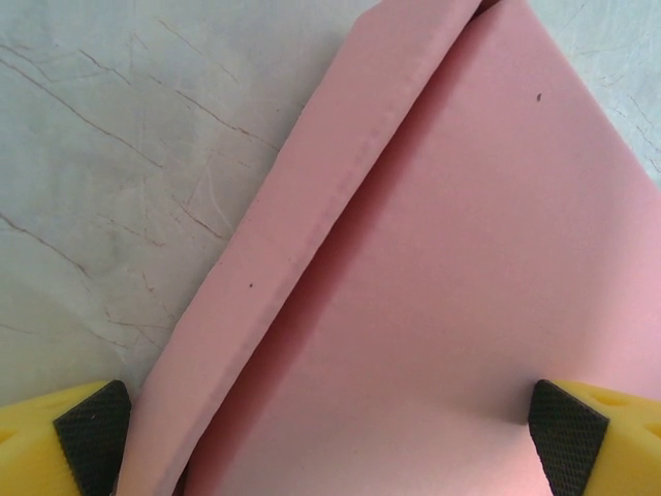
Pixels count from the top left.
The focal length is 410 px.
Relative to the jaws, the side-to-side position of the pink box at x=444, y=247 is one inch right.
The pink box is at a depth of three inches.
